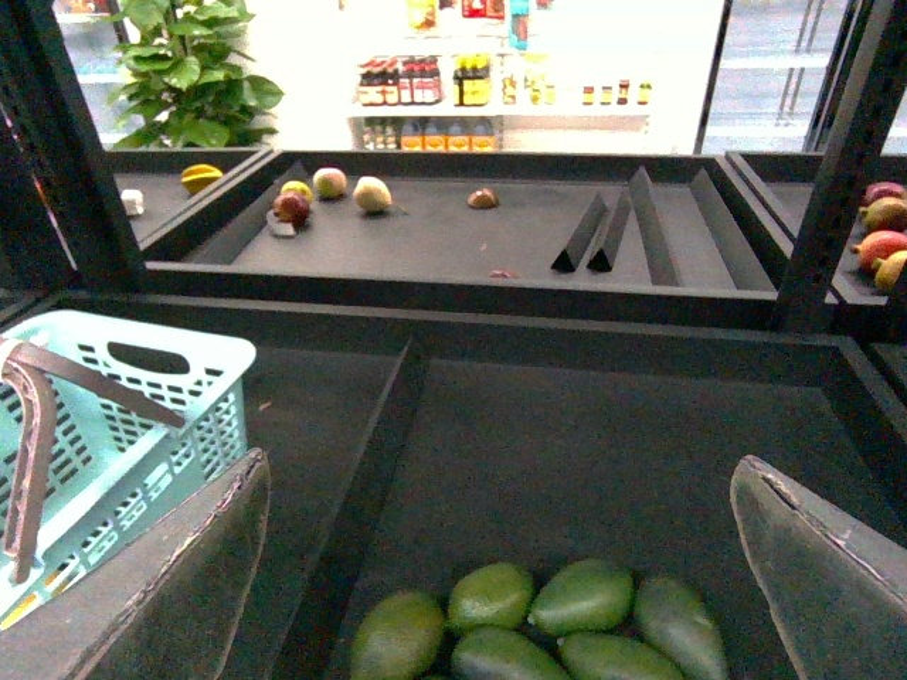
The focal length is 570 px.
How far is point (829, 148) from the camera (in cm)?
67.1
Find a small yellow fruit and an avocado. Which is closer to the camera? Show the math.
Small yellow fruit: pixel (294, 184), depth ≈ 135.6 cm
Avocado: pixel (398, 636), depth ≈ 45.8 cm
Compare the depths: 45.8 < 135.6
Closer: avocado
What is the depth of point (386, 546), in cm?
56.9
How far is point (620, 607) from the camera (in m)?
0.476
